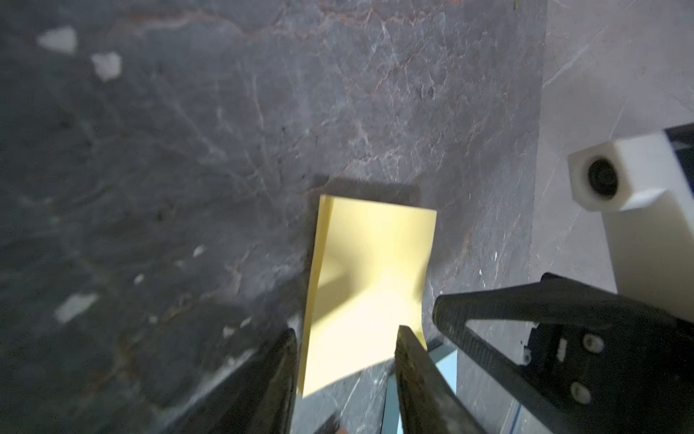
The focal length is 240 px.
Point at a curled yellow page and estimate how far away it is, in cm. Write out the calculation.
Pixel: (372, 250)
Endpoints: (360, 369), (379, 203)
Size in pixels = √((379 - 360)² + (369 - 203)²) = 167 px
Physical size ≈ 7.8 cm
Depth = focal length · physical size / size in pixels = 240 · 7.8 / 167 = 11.2 cm
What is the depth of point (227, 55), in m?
0.068
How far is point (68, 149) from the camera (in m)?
0.050
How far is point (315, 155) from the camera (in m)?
0.091
